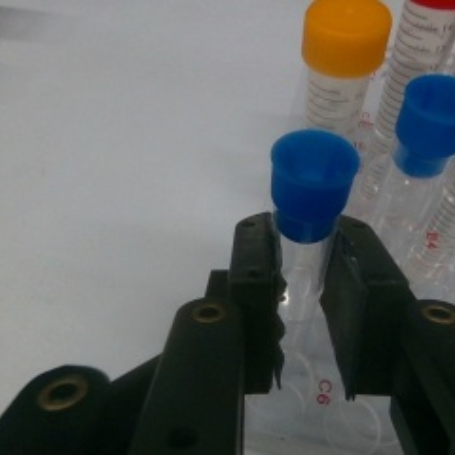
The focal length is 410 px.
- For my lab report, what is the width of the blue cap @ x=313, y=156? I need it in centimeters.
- 1.3 cm wide.
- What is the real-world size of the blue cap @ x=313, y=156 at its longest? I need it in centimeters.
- That's around 2.0 cm.
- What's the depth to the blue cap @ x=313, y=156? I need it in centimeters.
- Maybe 7.3 cm.
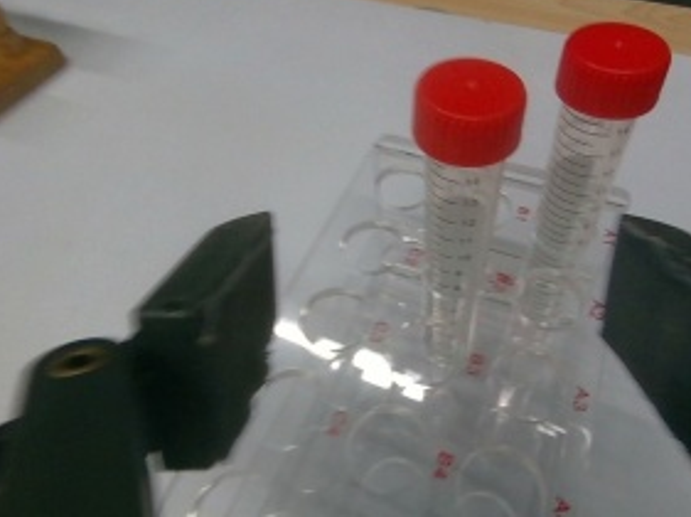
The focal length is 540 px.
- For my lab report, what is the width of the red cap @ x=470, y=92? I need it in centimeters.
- 1.9 cm wide.
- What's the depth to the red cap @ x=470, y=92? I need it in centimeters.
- Maybe 9.6 cm.
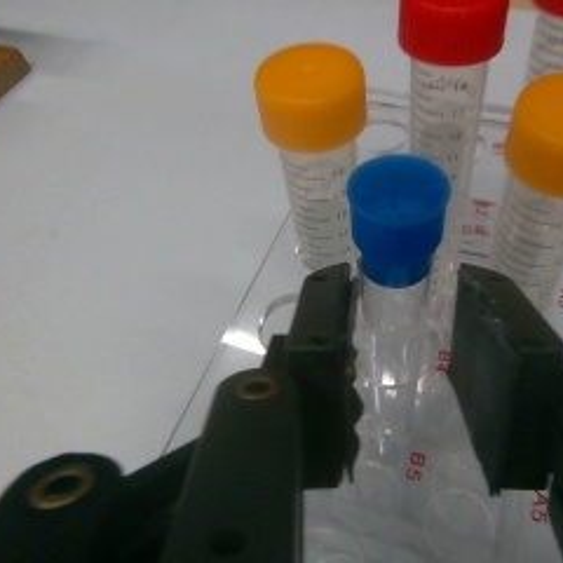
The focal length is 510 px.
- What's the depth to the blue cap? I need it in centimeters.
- Maybe 6.8 cm.
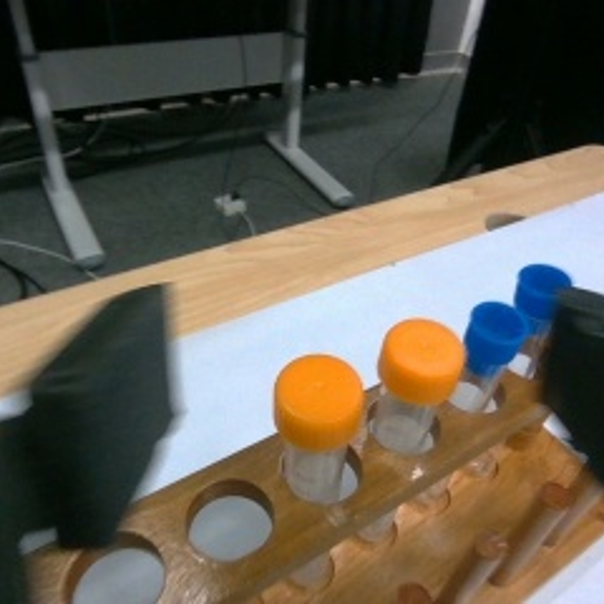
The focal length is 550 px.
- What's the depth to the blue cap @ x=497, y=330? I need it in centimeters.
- Maybe 15.3 cm.
